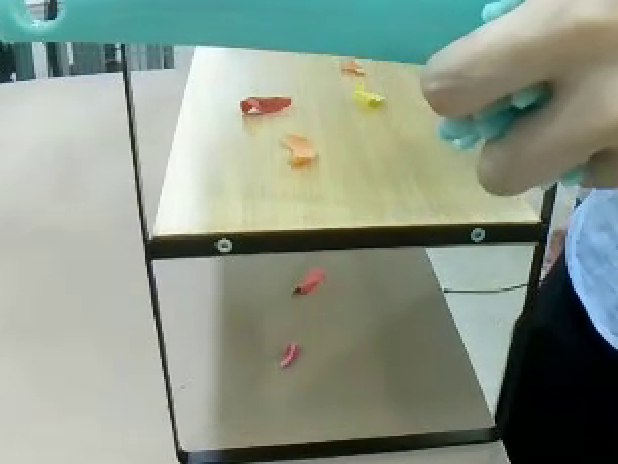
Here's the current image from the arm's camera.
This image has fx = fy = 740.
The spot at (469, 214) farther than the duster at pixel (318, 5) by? 16.7 cm.
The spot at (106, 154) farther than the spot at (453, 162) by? 50.6 cm.
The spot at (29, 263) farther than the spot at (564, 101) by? 53.1 cm.
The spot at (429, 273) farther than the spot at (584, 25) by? 44.0 cm.
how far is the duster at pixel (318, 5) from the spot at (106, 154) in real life 76.3 cm.
